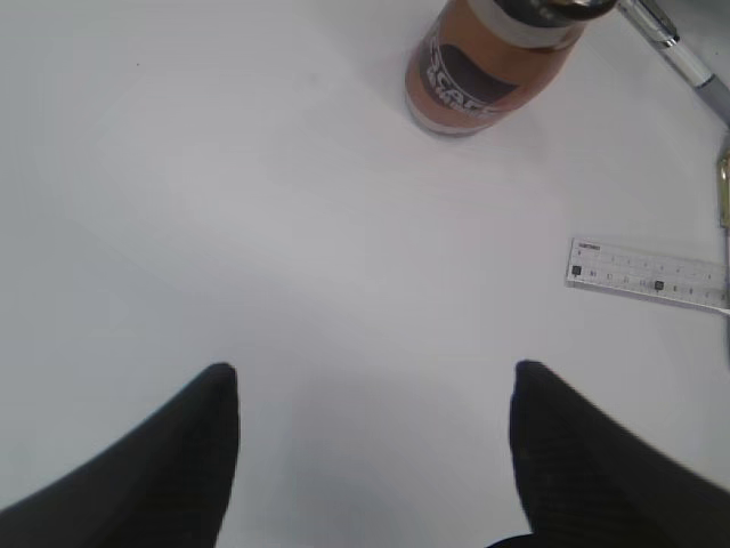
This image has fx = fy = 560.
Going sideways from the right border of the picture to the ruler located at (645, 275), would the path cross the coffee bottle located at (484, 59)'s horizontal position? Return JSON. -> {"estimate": "no"}
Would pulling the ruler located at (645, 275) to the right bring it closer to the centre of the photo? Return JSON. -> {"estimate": "no"}
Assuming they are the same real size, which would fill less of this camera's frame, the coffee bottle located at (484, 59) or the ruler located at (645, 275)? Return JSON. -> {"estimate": "the ruler"}
